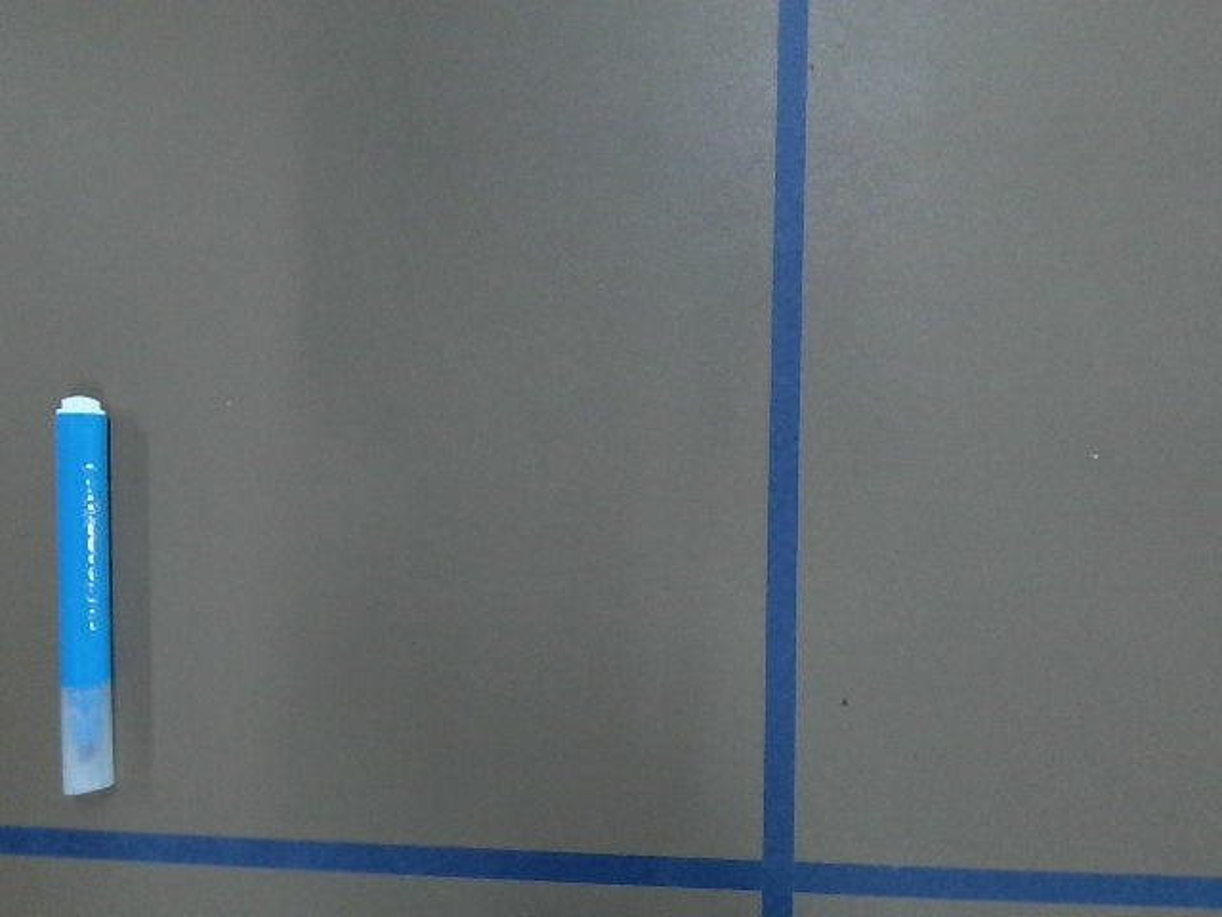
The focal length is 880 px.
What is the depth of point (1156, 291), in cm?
29.2
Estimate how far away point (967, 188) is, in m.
0.298
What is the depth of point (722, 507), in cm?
29.7
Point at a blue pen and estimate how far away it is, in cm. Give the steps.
Position in the image: (86, 595)
Edge pixels: (81, 396), (87, 793)
Apparent span = √((87 - 81)² + (793 - 396)²) = 397 px
True span ≈ 13.5 cm
Depth = focal length × true span / apparent span = 880 × 13.5 / 397 = 29.9 cm
